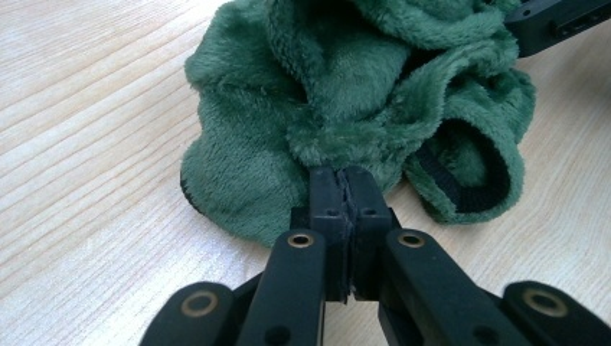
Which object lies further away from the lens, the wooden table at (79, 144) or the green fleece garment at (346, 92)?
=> the wooden table
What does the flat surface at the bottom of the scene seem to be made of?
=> It seems to be made of light-coloured wood, or something with a wood-grain finish.
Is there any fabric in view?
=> Yes, there is a crumpled piece of fabric in view.
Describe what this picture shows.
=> A black gripper with its fingers close together is at a crumpled, fuzzy green cloth with dark edging on a pale wood-grain surface, with part of another black object at the upper right.
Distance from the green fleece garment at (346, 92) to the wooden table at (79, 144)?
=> about 12.0 centimeters
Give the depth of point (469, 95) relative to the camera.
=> about 12.2 centimeters
